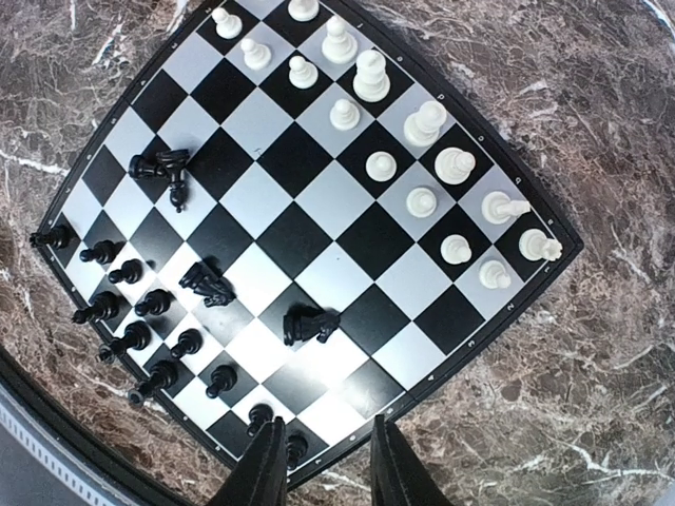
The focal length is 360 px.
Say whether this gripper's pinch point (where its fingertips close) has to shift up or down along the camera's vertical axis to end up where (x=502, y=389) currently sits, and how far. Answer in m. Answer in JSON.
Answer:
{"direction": "down", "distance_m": 0.041}

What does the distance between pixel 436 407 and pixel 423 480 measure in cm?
17.7

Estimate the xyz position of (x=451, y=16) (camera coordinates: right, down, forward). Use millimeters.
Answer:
(79, -151, 187)

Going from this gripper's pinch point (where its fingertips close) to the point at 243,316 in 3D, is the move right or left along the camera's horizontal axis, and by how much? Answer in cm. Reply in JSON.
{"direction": "left", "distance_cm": 5.1}

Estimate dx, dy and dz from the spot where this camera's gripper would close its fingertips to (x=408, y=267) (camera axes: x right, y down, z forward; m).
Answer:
(0.044, -0.045, 0.101)

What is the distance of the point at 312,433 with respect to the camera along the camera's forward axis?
0.708ft

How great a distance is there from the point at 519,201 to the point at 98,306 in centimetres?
26.6

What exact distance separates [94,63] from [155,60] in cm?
7.8

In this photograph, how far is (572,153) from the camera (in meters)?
0.190

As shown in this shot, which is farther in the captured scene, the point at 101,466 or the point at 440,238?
the point at 101,466

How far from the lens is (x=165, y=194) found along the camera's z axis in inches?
8.08

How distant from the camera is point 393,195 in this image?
0.625ft

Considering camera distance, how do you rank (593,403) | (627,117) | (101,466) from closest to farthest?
(627,117), (593,403), (101,466)

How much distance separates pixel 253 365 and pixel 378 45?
0.666 feet

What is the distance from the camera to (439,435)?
224 millimetres

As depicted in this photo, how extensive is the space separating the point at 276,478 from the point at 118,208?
20.2 centimetres

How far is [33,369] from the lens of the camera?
0.864ft

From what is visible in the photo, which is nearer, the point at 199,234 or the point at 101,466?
the point at 199,234

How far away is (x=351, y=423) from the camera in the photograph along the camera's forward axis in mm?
212

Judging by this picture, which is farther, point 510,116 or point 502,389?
point 502,389

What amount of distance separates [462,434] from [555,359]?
0.084m

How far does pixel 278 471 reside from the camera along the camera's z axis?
3.09 inches

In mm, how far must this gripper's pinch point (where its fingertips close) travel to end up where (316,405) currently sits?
126

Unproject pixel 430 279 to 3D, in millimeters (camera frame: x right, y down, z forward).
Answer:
(57, 14, 194)

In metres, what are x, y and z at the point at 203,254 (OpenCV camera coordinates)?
(-0.074, 0.000, 0.207)

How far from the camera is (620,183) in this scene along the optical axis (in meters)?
0.188

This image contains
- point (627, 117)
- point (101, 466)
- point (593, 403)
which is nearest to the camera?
point (627, 117)
